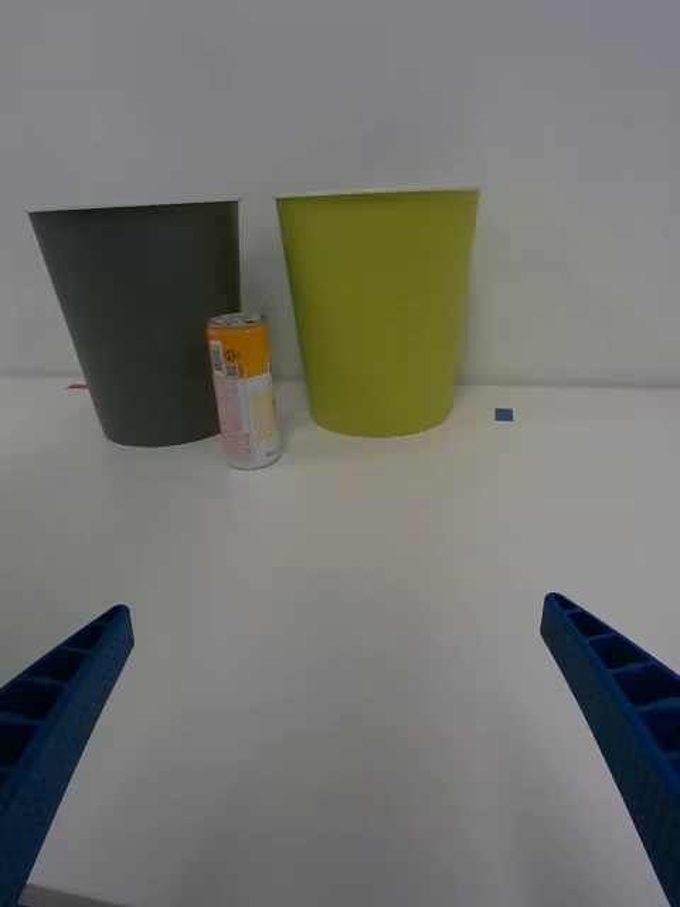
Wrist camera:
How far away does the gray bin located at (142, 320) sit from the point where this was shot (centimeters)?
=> That's 50.4 cm.
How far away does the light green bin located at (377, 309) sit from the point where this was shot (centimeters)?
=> That's 50.0 cm.
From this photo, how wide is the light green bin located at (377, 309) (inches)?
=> 6.7 in or so.
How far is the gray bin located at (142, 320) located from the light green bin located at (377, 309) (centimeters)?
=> That's roughly 21.4 cm.
